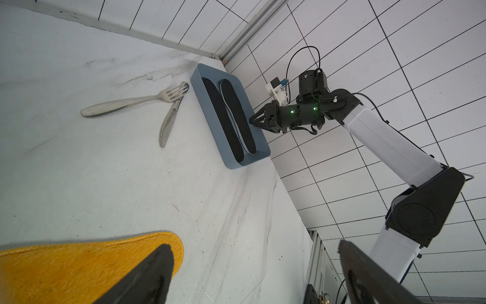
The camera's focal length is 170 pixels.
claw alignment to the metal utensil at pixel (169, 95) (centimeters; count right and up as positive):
(-17, +3)
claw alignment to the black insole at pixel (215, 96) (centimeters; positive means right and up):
(-9, +1)
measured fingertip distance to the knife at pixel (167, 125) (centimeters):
31
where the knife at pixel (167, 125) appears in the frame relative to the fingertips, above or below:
above
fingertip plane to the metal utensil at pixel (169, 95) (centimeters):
31
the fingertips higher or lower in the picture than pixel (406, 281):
higher
